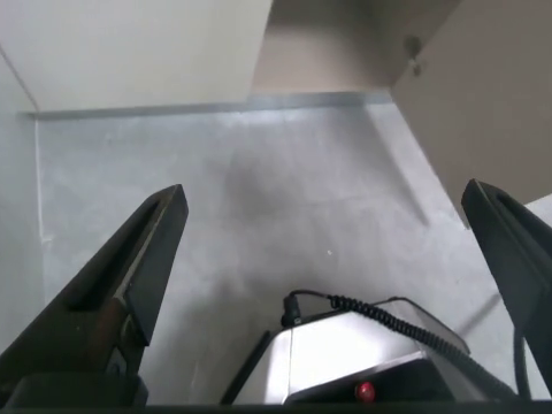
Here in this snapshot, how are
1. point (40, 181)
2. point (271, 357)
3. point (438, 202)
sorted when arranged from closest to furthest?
1. point (271, 357)
2. point (40, 181)
3. point (438, 202)

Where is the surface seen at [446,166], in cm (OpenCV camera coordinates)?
(37.5, -8.9, 79.9)

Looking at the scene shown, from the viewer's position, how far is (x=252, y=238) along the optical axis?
834 mm

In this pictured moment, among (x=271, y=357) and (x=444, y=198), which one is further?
(x=444, y=198)

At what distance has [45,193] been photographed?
0.751 meters

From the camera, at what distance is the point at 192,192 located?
831mm

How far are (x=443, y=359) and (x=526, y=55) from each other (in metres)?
0.516

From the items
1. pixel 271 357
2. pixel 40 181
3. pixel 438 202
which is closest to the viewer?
pixel 271 357

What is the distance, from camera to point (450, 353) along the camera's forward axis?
0.592 meters

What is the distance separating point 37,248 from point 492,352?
1026 millimetres

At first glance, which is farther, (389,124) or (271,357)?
(389,124)

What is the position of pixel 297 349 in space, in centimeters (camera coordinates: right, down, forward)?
(3.2, 20.8, 54.4)

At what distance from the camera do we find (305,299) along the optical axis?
81.2 cm

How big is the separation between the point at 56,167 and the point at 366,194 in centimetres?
68.6

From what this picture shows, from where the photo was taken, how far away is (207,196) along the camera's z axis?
0.839 metres

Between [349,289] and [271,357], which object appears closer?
[271,357]

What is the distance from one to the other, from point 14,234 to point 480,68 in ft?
2.798

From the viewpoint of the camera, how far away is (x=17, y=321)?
1.968 ft

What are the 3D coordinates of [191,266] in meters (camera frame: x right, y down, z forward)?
(-0.172, 0.122, 0.784)

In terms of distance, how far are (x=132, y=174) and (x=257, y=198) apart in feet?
0.881

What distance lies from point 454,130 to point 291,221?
1.318ft

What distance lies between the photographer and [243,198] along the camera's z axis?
86.0cm

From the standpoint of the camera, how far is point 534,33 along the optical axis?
567 millimetres
